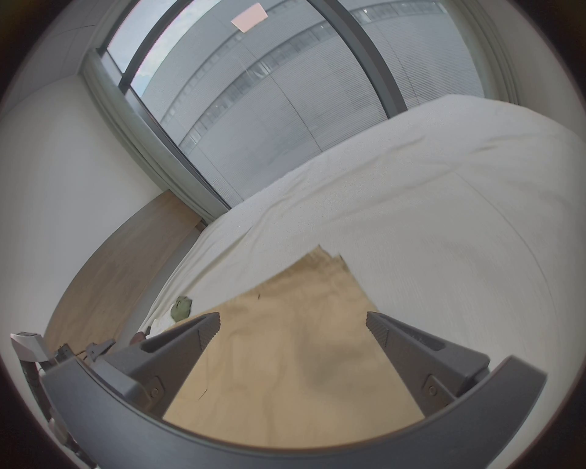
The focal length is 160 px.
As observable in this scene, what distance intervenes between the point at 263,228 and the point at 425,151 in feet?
1.517

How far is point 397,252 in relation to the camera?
169mm

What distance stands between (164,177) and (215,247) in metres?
0.864

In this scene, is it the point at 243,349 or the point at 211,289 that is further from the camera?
the point at 211,289

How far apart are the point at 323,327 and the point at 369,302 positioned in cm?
5.7

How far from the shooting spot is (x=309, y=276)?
0.223 meters

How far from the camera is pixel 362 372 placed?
0.100m

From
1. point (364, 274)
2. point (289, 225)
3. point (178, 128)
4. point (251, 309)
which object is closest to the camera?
point (364, 274)

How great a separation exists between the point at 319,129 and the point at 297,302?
97.7cm

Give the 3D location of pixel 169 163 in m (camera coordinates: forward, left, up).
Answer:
(0.902, 0.886, 0.513)

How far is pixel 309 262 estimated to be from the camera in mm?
238

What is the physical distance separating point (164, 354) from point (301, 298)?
17.8 cm

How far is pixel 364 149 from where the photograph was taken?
1.545 ft

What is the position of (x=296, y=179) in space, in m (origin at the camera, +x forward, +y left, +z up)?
(0.659, -0.015, 0.237)

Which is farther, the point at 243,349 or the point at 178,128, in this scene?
the point at 178,128

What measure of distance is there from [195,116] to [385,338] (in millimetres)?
1393

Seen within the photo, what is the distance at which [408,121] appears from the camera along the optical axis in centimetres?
44.4

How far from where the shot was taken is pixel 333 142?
874 mm

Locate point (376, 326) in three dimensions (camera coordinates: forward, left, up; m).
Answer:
(0.078, -0.049, -0.053)

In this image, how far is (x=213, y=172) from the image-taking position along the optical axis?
110.1 centimetres

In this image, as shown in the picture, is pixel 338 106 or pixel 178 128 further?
pixel 178 128

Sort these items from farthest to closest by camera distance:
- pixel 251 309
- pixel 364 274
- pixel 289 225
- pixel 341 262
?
1. pixel 289 225
2. pixel 251 309
3. pixel 341 262
4. pixel 364 274

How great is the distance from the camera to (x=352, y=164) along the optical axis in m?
0.430
